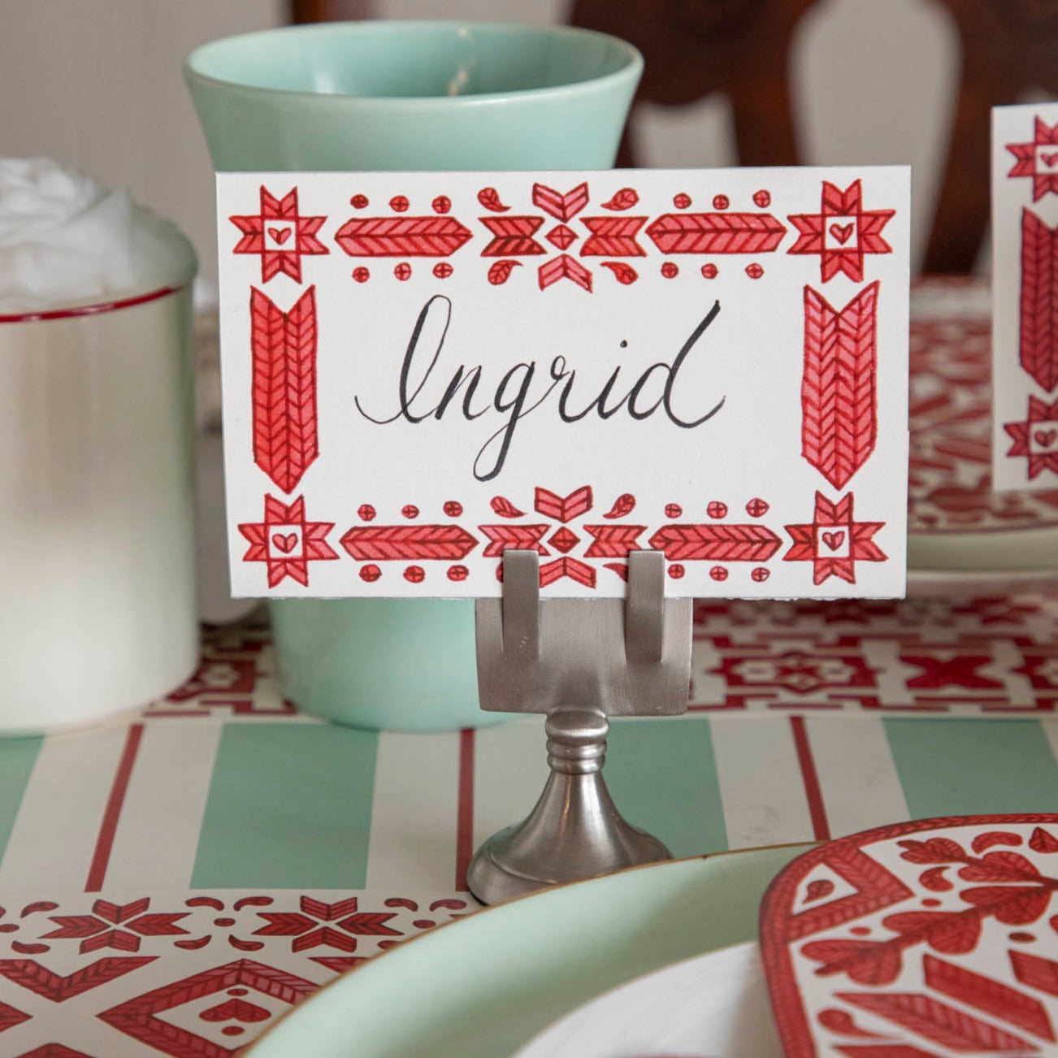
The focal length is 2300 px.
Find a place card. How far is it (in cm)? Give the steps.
Pixel: (566, 379)
Edges: (227, 379), (904, 379)
Size in the image = 904 - 227 = 677 px
Physical size ~ 8.8 cm
Distance from the camera = focal length * physical size / size in the image = 2300 * 8.8 / 677 = 29.9 cm
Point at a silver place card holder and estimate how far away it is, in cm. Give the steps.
Pixel: (578, 712)
Edges: (543, 886), (631, 553)
Size in the image = sqrt((631 - 543)**2 + (886 - 553)**2) = 344 px
Physical size ~ 4.6 cm
Distance from the camera = focal length * physical size / size in the image = 2300 * 4.6 / 344 = 30.8 cm
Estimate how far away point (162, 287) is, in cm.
35.2
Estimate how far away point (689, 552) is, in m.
0.30
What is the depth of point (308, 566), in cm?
30.4
